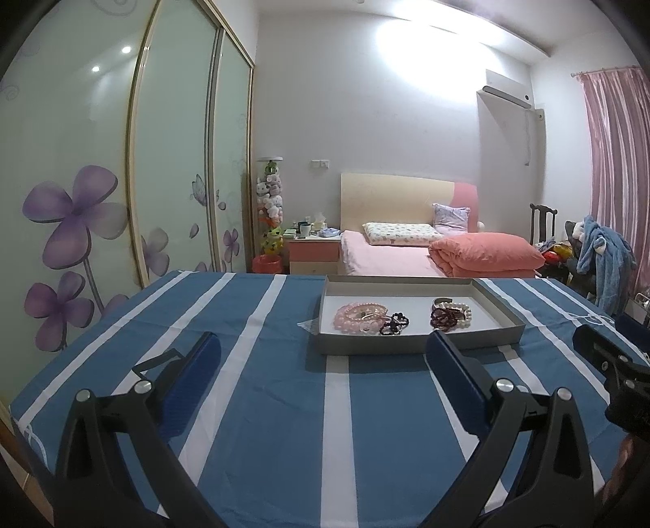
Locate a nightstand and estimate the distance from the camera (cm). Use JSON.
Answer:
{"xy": [315, 254], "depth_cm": 214.5}

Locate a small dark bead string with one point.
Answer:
[393,325]

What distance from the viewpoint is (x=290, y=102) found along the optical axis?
6.691ft

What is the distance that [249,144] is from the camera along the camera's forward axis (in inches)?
84.46

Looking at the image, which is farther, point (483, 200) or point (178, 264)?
point (483, 200)

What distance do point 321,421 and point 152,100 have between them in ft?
4.20

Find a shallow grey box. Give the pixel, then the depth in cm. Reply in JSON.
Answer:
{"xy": [414, 346], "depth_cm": 29.8}

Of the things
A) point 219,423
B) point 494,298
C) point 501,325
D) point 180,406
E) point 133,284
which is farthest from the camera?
point 133,284

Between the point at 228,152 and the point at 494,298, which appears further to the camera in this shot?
the point at 228,152

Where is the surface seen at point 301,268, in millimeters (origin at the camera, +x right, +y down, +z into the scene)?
(-200, 33, 2190)

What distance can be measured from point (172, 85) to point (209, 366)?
4.620 ft

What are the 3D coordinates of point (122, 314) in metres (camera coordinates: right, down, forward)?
(-0.392, 0.096, 0.361)

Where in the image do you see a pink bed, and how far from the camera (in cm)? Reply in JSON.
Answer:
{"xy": [406, 256], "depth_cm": 169.0}

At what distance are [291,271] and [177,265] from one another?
115.2 centimetres

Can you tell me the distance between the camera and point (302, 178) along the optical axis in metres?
2.27

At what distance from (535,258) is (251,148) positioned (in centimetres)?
252.5

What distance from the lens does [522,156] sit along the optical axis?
209.6 cm

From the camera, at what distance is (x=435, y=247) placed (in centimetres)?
159.9

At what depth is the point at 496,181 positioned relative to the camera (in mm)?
2214

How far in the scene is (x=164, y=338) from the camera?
0.32 metres

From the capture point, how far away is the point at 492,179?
86.98 inches
